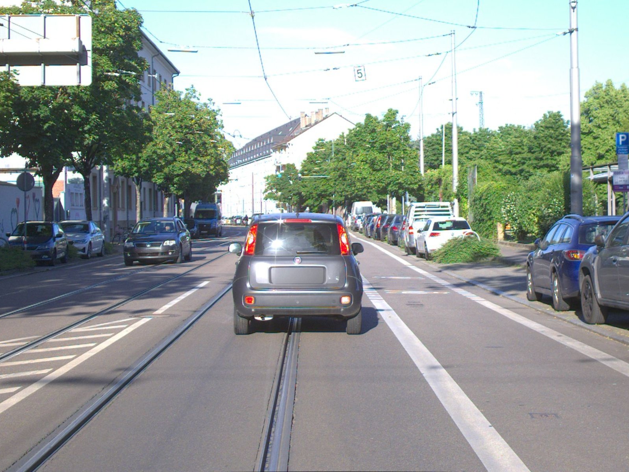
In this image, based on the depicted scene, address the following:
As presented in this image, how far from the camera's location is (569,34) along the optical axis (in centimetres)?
3740

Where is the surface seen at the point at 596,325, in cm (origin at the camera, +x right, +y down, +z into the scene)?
(383, 120, 1824)

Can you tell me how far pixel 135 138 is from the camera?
196ft

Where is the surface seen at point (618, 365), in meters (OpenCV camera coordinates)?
(3.05, 1.29, 13.49)

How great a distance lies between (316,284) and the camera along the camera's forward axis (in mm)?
16167

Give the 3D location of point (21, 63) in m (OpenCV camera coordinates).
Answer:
(-8.40, -4.91, 38.74)

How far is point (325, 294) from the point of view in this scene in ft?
52.1

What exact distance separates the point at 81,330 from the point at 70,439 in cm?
865

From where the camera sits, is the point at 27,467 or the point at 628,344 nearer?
the point at 27,467

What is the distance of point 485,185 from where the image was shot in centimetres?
6078

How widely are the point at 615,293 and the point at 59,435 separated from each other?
394 inches

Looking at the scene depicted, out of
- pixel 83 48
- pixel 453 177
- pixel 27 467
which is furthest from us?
pixel 453 177

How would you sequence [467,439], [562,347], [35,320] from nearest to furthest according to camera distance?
[467,439]
[562,347]
[35,320]

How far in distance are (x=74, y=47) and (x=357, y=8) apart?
14.5 metres

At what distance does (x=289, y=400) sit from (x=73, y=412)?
1843 mm

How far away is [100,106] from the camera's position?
49.4 m

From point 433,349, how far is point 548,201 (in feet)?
110

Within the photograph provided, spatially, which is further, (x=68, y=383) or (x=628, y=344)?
(x=628, y=344)

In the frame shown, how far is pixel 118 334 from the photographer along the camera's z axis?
669 inches

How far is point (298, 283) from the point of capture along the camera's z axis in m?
16.1

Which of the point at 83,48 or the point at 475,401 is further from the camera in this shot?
the point at 83,48

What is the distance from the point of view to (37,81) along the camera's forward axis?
3876cm

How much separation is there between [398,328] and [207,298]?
6.68m
